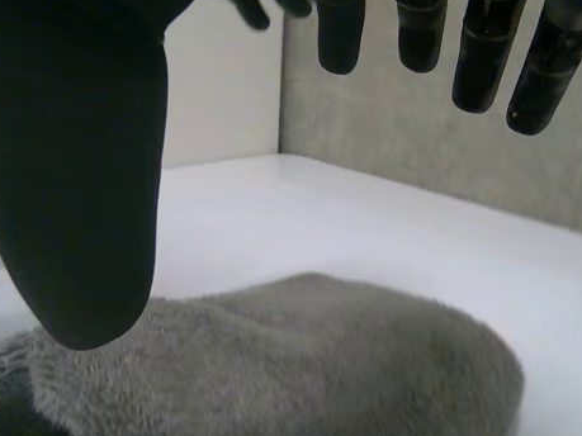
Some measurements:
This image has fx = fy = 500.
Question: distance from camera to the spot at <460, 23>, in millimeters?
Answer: 694 millimeters.

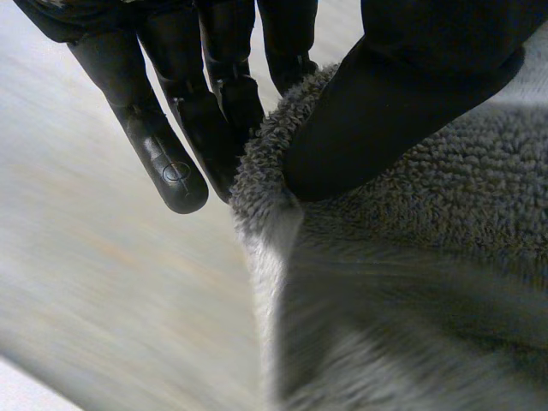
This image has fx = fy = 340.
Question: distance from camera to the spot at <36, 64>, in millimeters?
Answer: 571 millimeters.

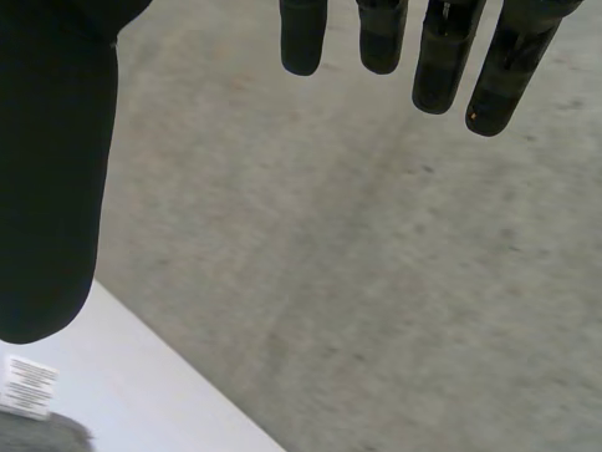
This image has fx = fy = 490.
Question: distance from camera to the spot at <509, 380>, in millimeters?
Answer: 582 millimeters.

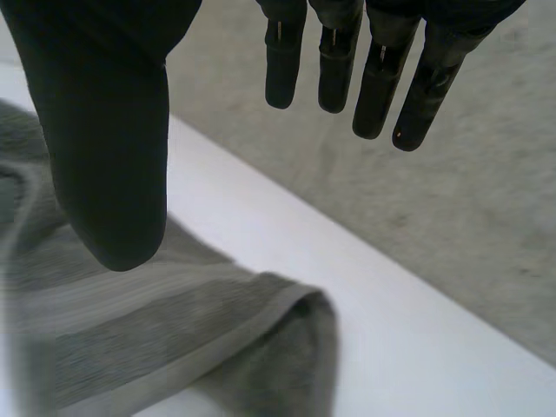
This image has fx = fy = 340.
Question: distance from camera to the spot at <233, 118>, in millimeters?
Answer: 774 millimeters.

